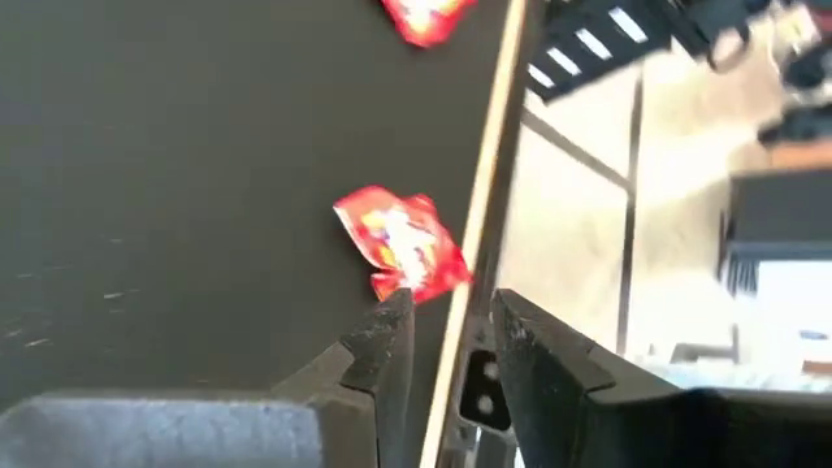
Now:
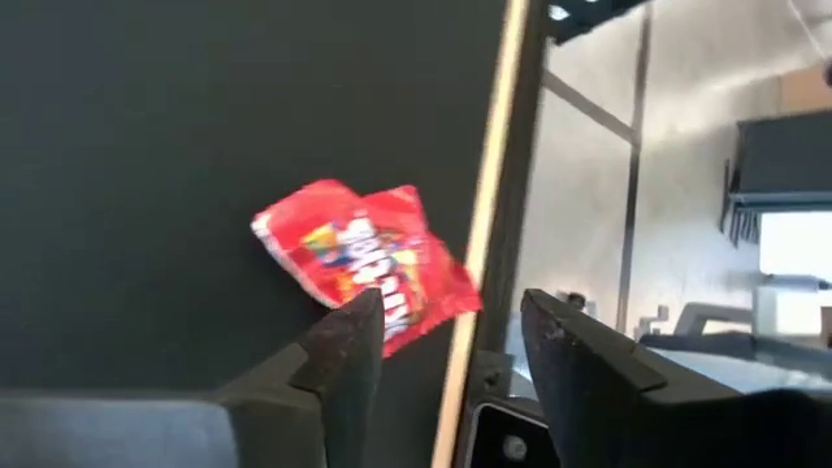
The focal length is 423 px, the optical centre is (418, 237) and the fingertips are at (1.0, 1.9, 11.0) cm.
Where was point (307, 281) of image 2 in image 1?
[364, 248]
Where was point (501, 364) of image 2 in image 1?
[485, 326]
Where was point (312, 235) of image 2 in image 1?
[369, 218]
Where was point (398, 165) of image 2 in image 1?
[417, 179]
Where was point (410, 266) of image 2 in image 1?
[427, 245]
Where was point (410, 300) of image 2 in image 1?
[427, 268]
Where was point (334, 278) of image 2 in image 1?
[380, 248]
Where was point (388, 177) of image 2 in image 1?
[412, 187]
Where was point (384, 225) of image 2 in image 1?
[412, 217]
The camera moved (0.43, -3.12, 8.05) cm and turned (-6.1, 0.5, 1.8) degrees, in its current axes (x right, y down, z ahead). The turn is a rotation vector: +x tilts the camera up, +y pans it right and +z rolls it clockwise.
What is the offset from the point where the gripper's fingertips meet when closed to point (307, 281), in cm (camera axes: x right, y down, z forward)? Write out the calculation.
In image 1: (364, 248)
Lens distortion: small
Corrected for the turn = (364, 248) rotated by (6.1, -0.5, -1.8) degrees = (360, 205)
Parallax in y = 205 − 281 = -76 px
Pixels from centre = 205 − 237 = -32 px
Depth = (focal length × move down − pixels from centre × move ahead) / parallax = (423 × (-3.12) − (-32) × 8.05) / (-76) = (-1319.76 − (-257.6)) / (-76) = -1062.16 / (-76) = 14.0 cm
Right of the camera = (x − centre x) × depth / focal length = (307 − 418) × 14.0 / 423 = -3.7 cm
Down from the camera = (y − centre y) × depth / focal length = (281 − 237) × 14.0 / 423 = 1.5 cm
Offset = (right, down, depth) − fingertips = (-3.7, 1.5, 14.0) − (1.0, 1.9, 11.0) = (-4.7, -0.4, 3.0) cm
If I closed now, would that point be between the fingertips? no
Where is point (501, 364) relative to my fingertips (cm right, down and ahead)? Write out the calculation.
In image 1: (485, 326)
Lens distortion: small
Corrected for the turn = (485, 326) rotated by (6.1, -0.5, -1.8) degrees = (482, 278)
Parallax in y = 278 − 364 = -86 px
Pixels from centre = 278 − 237 = 41 px
Depth = (focal length × move down − pixels from centre × move ahead) / parallax = (423 × (-3.12) − 41 × 8.05) / (-86) = (-1319.76 − 330.05) / (-86) = -1649.81 / (-86) = 19.2 cm
Right of the camera = (x − centre x) × depth / focal length = (501 − 418) × 19.2 / 423 = 3.8 cm
Down from the camera = (y − centre y) × depth / focal length = (364 − 237) × 19.2 / 423 = 5.8 cm
Offset = (right, down, depth) − fingertips = (3.8, 5.8, 19.2) − (1.0, 1.9, 11.0) = (2.8, 3.9, 8.2) cm
If I closed now, would that point be between the fingertips? no
